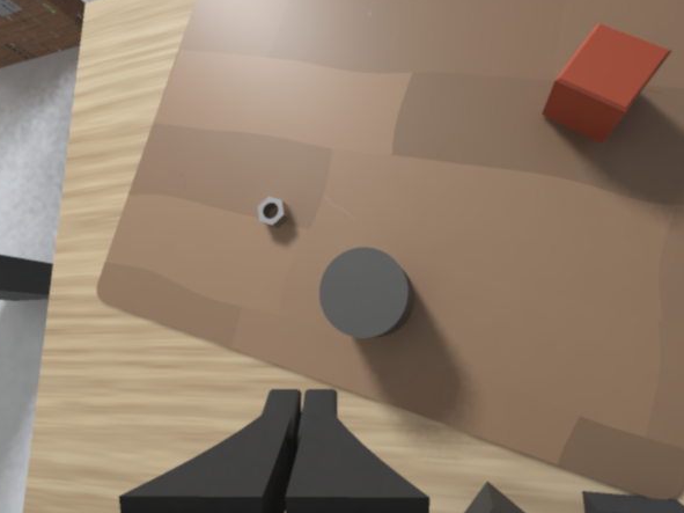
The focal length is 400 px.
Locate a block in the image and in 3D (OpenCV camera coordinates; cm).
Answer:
(603, 81), at (11.6, -7.7, 17.8)

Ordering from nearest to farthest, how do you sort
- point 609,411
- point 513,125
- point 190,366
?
point 609,411
point 513,125
point 190,366

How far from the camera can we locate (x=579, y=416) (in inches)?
7.31

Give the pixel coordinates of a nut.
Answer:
(267, 207)

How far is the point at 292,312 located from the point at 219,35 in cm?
20.8

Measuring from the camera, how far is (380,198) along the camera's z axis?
23.0 centimetres

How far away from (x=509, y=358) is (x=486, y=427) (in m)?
0.035

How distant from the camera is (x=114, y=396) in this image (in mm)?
256

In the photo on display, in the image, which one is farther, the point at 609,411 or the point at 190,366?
the point at 190,366

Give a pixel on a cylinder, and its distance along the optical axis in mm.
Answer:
(366, 293), 189 mm

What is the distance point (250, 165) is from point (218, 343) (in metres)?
0.115

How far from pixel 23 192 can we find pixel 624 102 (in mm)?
2058

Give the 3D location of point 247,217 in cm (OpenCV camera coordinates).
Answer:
(-6.0, -2.5, 25.2)

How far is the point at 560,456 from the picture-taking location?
18.5cm

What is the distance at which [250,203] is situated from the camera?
25.3 centimetres

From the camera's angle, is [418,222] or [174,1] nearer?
[418,222]

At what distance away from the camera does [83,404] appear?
0.857 feet

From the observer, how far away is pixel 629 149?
7.88 inches

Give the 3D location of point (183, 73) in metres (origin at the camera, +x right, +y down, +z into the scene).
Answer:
(-0.116, -0.134, 0.288)

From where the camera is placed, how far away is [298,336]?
0.229 metres
